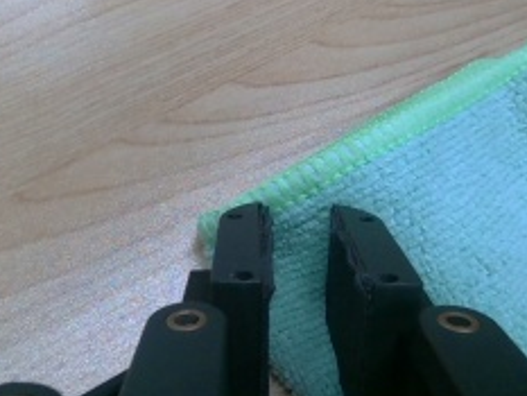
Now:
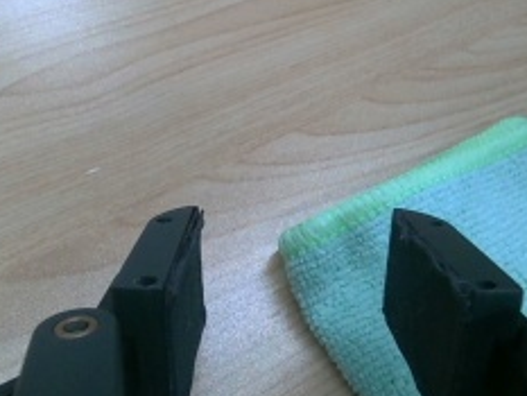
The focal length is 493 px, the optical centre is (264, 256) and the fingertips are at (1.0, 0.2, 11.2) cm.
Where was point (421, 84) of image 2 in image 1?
[381, 24]
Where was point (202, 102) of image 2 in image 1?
[121, 52]
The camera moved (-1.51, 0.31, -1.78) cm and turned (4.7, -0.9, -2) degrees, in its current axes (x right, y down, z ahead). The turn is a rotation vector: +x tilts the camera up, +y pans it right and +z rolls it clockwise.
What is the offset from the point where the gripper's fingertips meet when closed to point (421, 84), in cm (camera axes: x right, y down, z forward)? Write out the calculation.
Same point in image 1: (381, 24)
Lens distortion: small
Without the rotation = (381, 24) rotated by (-4.7, 0.9, 2) degrees = (392, 75)
Shift in x = 392 - 421 = -29 px
Pixels from centre = 392 - 264 = 128 px
Depth = (focal length × move right - pixels from centre × move ahead) / shift = (493 × (-1.51) - 128 × (-1.78)) / (-29) = (-744.43 - (-227.84)) / (-29) = -516.59 / (-29) = 17.8 cm
Right of the camera = (x - centre x) × depth / focal length = (421 - 264) × 17.8 / 493 = 5.7 cm
Down from the camera = (y - centre y) × depth / focal length = (84 - 256) × 17.8 / 493 = -6.2 cm
Offset = (right, down, depth) - fingertips = (5.7, -6.2, 17.8) - (1.0, 0.2, 11.2) = (4.7, -6.4, 6.6) cm
Between the fingers? no
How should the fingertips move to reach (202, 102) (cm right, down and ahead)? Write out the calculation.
Same point in image 1: (121, 52)
Lens distortion: small
Without the rotation = (121, 52) rotated by (-4.7, 0.9, 2) degrees = (140, 94)
Shift in x = 140 - 202 = -62 px
Pixels from centre = 140 - 264 = -124 px
Depth = (focal length × move right - pixels from centre × move ahead) / shift = (493 × (-1.51) - (-124) × (-1.78)) / (-62) = (-744.43 - 220.72) / (-62) = -965.15 / (-62) = 15.6 cm
Right of the camera = (x - centre x) × depth / focal length = (202 - 264) × 15.6 / 493 = -2.0 cm
Down from the camera = (y - centre y) × depth / focal length = (102 - 256) × 15.6 / 493 = -4.9 cm
Offset = (right, down, depth) - fingertips = (-2.0, -4.9, 15.6) - (1.0, 0.2, 11.2) = (-3.0, -5.1, 4.4) cm
Between the fingers? no
